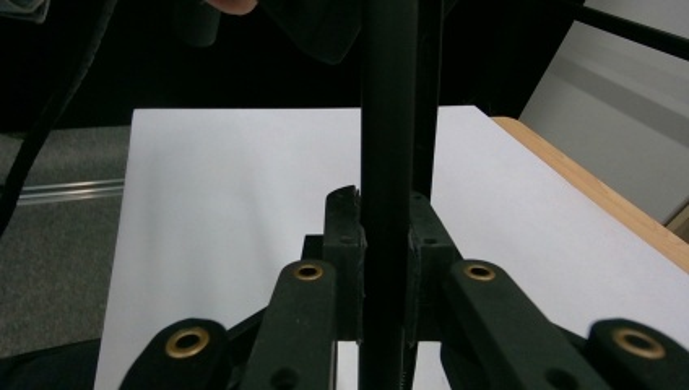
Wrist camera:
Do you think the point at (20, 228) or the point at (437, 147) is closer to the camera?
The point at (437, 147).
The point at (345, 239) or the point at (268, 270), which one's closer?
The point at (345, 239).
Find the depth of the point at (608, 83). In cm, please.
131.2 centimeters.
